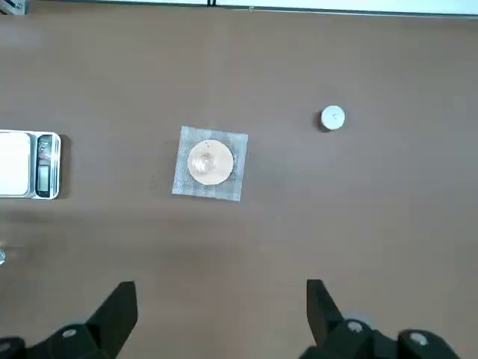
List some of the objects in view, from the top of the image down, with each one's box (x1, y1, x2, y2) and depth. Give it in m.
1. white bottle cap: [321, 105, 345, 130]; 0.633 m
2. silver digital pocket scale: [0, 129, 61, 199]; 0.626 m
3. white bottle cap: [187, 140, 234, 185]; 0.529 m
4. clear glass object: [191, 153, 216, 174]; 0.527 m

